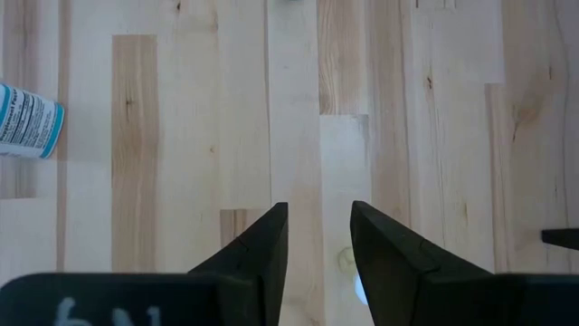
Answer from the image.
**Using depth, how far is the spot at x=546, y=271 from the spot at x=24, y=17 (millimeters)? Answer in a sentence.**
In the real scene, the spot at x=546, y=271 and the spot at x=24, y=17 are separated by 505 millimeters, point to point.

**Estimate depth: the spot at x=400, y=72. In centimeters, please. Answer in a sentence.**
The estimated depth of the spot at x=400, y=72 from the camera is 26.3 centimeters.

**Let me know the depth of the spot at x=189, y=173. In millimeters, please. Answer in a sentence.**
Looking through the camera, the spot at x=189, y=173 is about 248 millimeters away.

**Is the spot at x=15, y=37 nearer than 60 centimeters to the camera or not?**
yep

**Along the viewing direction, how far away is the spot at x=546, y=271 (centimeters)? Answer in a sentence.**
Relative to the camera, the spot at x=546, y=271 sits at a depth of 26.1 centimeters.

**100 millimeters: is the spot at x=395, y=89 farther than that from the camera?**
yep

